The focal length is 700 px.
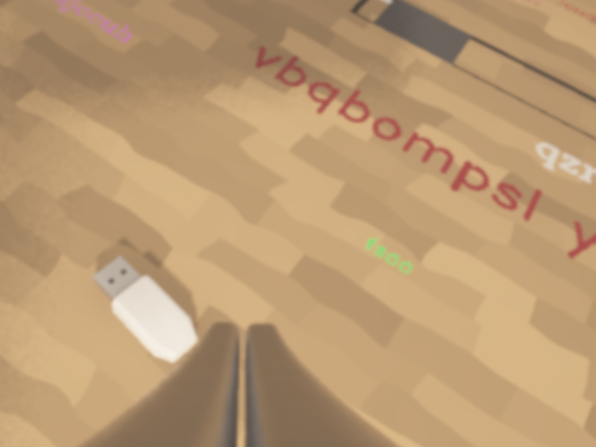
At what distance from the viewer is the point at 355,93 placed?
315 mm

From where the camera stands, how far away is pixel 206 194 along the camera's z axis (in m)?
0.270

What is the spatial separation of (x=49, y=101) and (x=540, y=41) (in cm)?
24.4

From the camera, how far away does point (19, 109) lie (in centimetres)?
27.4

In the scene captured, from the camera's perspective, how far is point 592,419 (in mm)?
252

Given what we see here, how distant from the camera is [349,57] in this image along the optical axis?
1.074ft

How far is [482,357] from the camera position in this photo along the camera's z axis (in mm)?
256

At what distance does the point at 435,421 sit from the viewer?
0.240 metres

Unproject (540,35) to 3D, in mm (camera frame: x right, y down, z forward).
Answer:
(125, -98, 363)

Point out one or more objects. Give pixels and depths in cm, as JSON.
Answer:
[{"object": "plug", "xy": [145, 311], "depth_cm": 23.1}]

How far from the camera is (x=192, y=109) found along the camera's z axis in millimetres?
292

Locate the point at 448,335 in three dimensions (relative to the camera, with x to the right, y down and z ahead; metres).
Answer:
(0.053, 0.039, 0.258)
